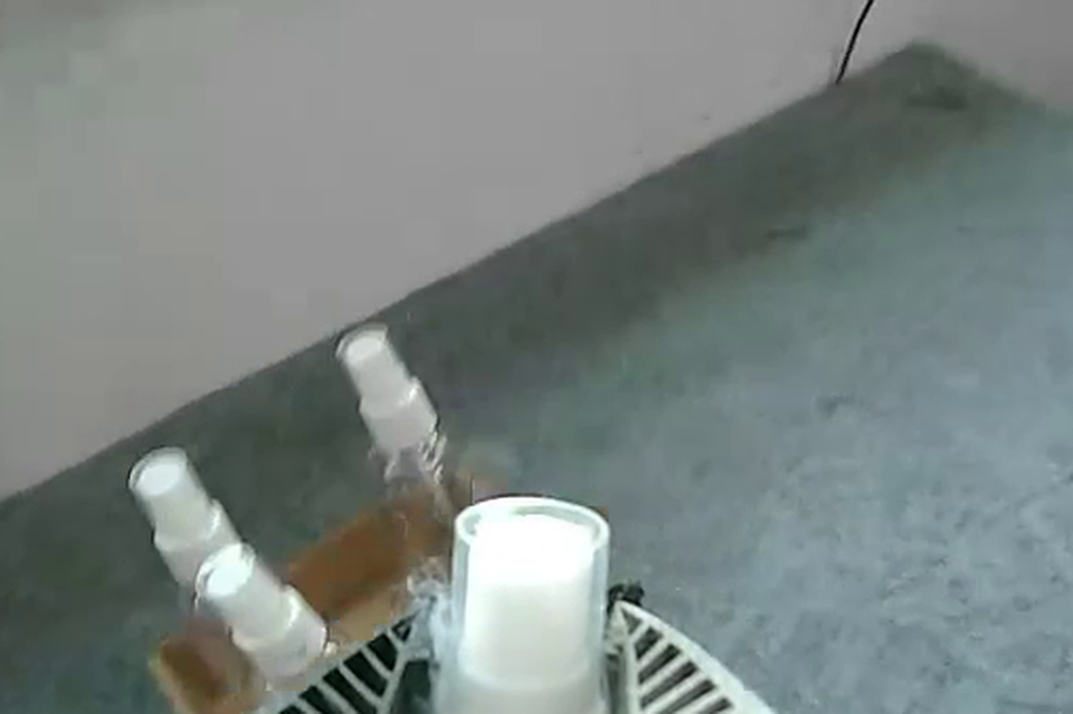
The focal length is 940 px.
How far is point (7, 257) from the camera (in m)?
0.413
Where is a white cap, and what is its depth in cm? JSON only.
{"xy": [397, 414], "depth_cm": 32.4}
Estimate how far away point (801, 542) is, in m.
0.417
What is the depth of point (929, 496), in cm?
42.5
